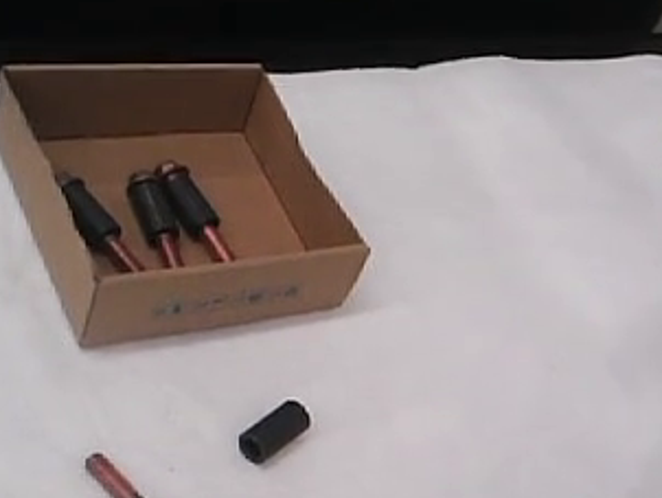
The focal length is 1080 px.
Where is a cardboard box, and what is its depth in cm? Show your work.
Location: (99, 123)
Endpoints: (26, 210), (312, 166)
Apparent size = √((312 − 26)² + (210 − 166)²) = 289 px
Physical size ≈ 16.0 cm
Depth = focal length × physical size / apparent size = 1080 × 16.0 / 289 = 59.8 cm
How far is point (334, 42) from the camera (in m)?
0.798
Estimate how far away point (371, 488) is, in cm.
54.5
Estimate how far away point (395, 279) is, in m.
0.648
